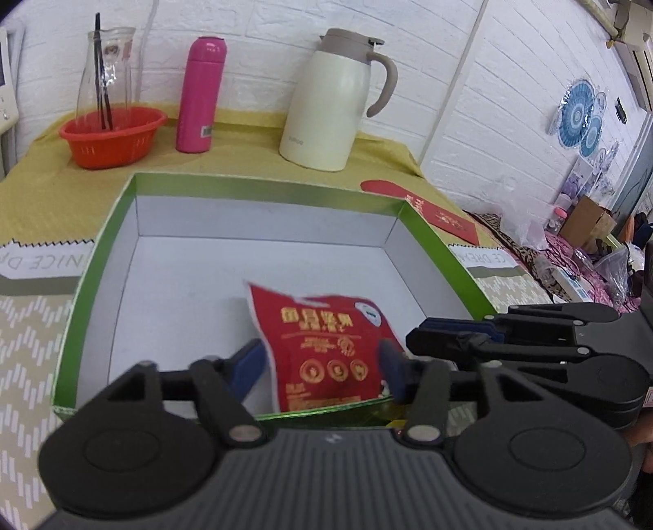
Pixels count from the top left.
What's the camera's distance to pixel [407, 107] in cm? 61.4 cm
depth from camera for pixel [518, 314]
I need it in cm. 17.9 cm
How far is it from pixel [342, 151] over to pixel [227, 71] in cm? 26.4 cm
